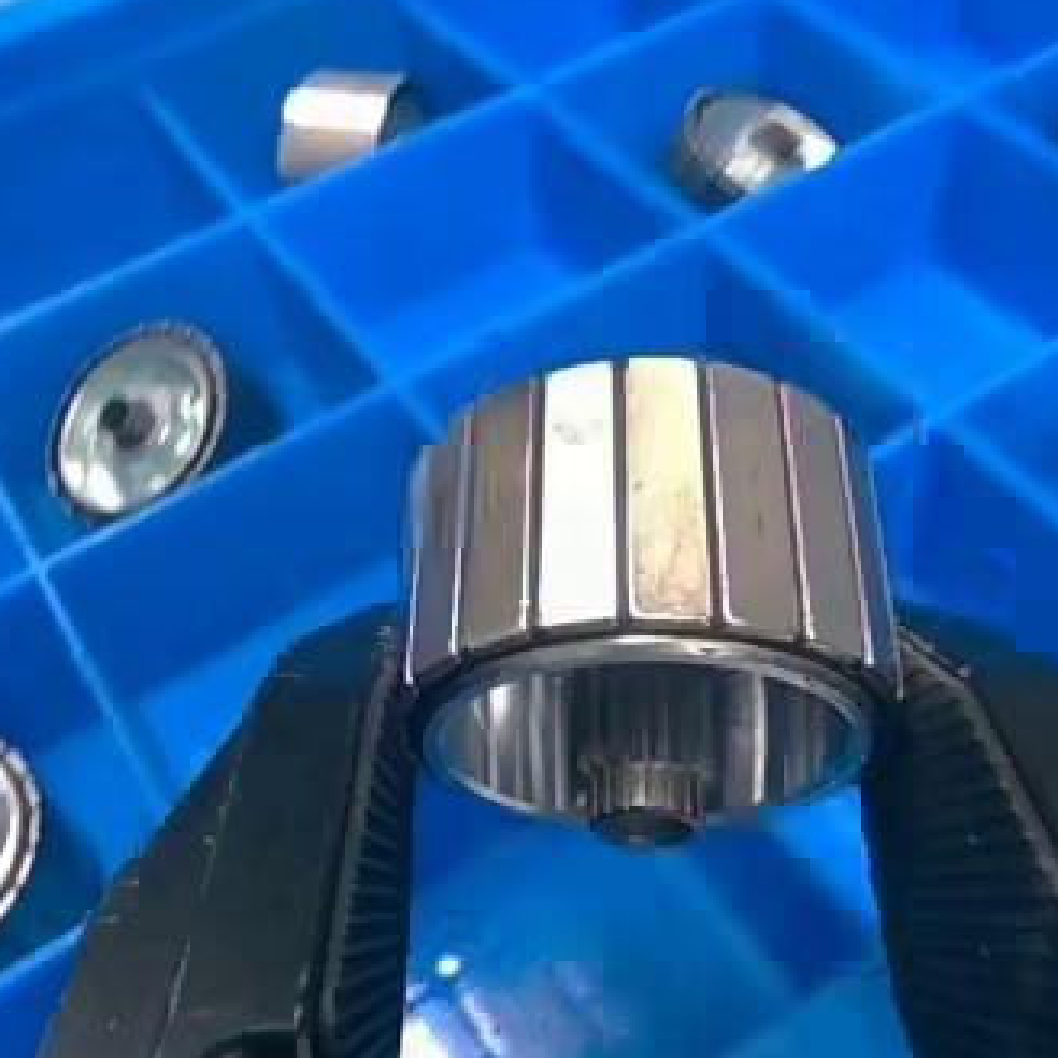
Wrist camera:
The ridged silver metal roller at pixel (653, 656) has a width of 3 cm.
